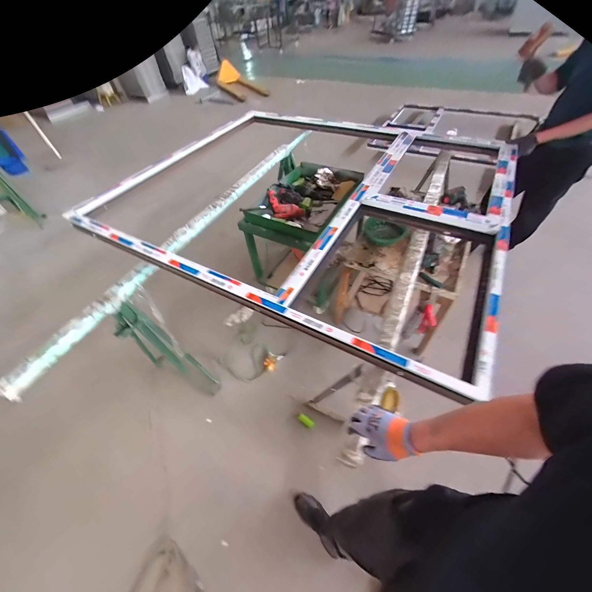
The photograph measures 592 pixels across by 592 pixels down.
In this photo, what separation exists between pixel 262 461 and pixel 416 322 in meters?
1.104

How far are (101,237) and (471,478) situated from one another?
1.848 meters

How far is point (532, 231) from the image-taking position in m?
2.059

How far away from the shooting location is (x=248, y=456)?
1.399 m

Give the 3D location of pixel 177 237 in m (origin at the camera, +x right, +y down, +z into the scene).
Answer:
(-0.568, -0.283, 1.238)

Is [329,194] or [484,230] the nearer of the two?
[484,230]

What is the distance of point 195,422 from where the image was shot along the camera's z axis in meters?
1.514

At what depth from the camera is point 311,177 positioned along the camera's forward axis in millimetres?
1799

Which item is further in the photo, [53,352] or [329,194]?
[329,194]

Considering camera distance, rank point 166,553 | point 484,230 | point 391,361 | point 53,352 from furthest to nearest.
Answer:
point 166,553 → point 484,230 → point 53,352 → point 391,361

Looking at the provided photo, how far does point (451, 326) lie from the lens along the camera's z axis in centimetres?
170.5

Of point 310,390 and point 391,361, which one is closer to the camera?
point 391,361

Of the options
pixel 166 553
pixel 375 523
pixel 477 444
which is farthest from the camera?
pixel 166 553

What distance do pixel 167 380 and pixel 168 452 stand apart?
41.0cm

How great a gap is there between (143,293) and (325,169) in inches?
52.73

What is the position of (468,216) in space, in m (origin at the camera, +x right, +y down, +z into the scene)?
(0.706, -0.326, 1.055)

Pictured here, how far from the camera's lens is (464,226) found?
3.521 feet

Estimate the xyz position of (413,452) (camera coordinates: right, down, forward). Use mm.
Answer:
(234, 312, 513)

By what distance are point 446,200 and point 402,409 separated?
4.144 feet

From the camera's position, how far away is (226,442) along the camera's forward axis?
1.450 m

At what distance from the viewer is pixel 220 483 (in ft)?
4.361

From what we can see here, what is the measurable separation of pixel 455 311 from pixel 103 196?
2.162 m

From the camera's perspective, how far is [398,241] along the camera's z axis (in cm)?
140.0
